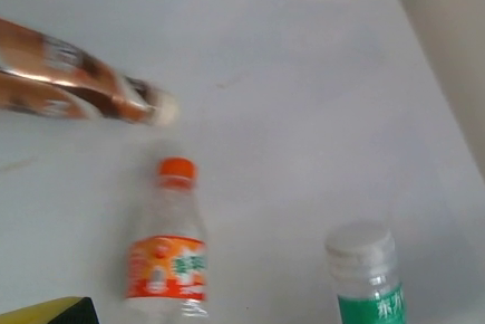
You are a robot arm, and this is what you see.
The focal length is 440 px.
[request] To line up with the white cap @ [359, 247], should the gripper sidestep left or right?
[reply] right
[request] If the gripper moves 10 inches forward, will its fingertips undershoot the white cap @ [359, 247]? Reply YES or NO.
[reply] NO
